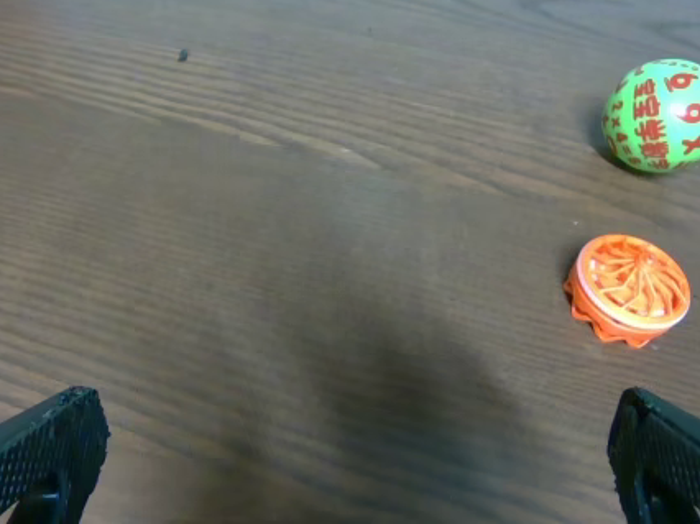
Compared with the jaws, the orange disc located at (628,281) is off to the right.
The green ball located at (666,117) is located 279 millimetres from the end effector's fingertips.
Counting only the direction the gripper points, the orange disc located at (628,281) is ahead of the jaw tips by 139 millimetres.
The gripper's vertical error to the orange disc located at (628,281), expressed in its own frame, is 57 millimetres down.
